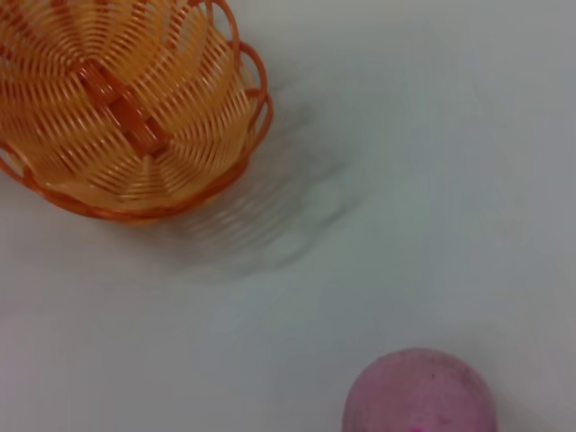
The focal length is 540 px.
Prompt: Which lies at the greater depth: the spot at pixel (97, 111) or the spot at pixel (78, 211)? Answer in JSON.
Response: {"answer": "spot at pixel (97, 111)"}

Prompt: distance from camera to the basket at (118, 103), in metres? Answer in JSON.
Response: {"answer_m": 0.274}

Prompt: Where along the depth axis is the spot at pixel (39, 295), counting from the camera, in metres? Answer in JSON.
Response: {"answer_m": 0.239}

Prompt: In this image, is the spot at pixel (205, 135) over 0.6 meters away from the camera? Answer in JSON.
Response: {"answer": false}

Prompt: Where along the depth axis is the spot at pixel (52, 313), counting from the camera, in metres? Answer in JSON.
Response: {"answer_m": 0.234}

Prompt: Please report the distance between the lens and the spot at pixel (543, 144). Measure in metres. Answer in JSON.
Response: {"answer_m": 0.276}

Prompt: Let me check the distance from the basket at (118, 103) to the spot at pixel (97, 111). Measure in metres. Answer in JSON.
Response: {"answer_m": 0.011}

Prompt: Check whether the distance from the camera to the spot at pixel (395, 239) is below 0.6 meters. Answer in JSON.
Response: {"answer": true}

